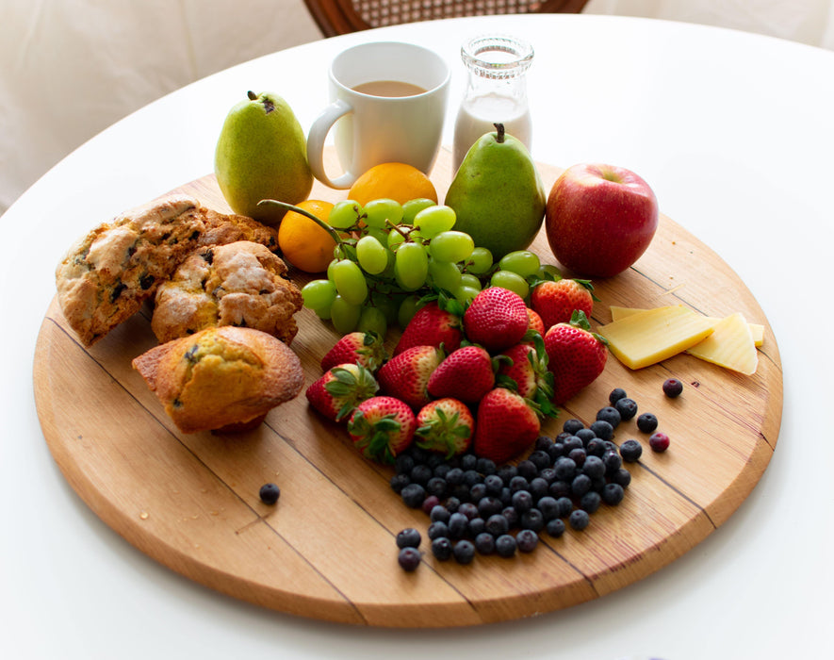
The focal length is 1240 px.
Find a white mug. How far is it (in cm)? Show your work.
Location: (381, 109)
Edges: (317, 177), (435, 53)
Span in pixels = √((435 - 317)² + (177 - 53)²) = 171 px
Physical span ≈ 12.4 cm
Distance = focal length × physical span / span in pixels = 1240 × 12.4 / 171 = 89.9 cm
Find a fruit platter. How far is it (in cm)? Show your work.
Location: (424, 404)
Edges: (40, 415), (780, 387)
Span in pixels = √((780 - 40)² + (415 - 387)²) = 741 px
Physical span ≈ 44.3 cm
Distance = focal length × physical span / span in pixels = 1240 × 44.3 / 741 = 74.1 cm
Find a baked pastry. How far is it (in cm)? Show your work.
Location: (140, 259)
Edges: (59, 303), (244, 216)
Span in pixels = √((244 - 59)² + (303 - 216)²) = 204 px
Physical span ≈ 12.9 cm
Distance = focal length × physical span / span in pixels = 1240 × 12.9 / 204 = 78.4 cm
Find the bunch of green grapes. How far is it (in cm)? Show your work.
Location: (404, 263)
Edges: (302, 288), (547, 267)
Span in pixels = √((547 - 302)² + (288 - 267)²) = 246 px
Physical span ≈ 16.0 cm
Distance = focal length × physical span / span in pixels = 1240 × 16.0 / 246 = 80.7 cm
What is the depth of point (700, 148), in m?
1.01
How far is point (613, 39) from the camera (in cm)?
114.2
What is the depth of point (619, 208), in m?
0.83
